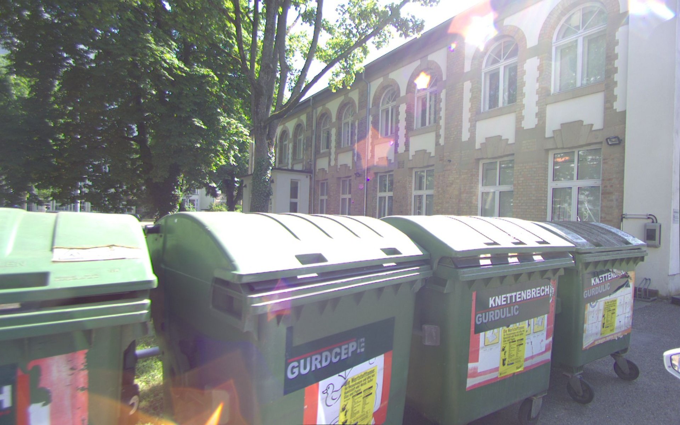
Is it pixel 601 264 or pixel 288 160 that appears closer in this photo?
pixel 601 264

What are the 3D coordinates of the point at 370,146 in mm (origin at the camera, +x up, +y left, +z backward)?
(2844, -1204, -15118)

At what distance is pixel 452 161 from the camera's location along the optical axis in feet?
37.4

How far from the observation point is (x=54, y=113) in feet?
48.0

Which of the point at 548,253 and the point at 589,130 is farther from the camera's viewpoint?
the point at 589,130

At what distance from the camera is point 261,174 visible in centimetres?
1075

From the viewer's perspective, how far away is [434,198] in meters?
12.1

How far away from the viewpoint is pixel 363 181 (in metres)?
15.2

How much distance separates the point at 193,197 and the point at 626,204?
222 ft

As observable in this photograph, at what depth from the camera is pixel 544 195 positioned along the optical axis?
9307 millimetres

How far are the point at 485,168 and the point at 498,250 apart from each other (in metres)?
10.1

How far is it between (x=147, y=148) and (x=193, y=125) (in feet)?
10.8

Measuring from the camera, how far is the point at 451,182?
11.4 meters

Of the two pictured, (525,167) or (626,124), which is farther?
(525,167)

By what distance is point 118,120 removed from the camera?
527 inches

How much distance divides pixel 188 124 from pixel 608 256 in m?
13.7

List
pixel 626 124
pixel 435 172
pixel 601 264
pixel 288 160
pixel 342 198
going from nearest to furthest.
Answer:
pixel 601 264 < pixel 626 124 < pixel 435 172 < pixel 342 198 < pixel 288 160

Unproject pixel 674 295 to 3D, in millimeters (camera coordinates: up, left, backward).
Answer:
(-1474, -6309, -6626)

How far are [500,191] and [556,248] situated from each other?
362 inches

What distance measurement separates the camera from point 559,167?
955 centimetres

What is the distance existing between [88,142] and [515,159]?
1513 centimetres

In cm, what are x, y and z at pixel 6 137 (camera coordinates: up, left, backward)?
(272, 1222, -1268)

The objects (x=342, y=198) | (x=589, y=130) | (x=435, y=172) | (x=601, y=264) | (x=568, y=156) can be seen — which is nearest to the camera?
(x=601, y=264)
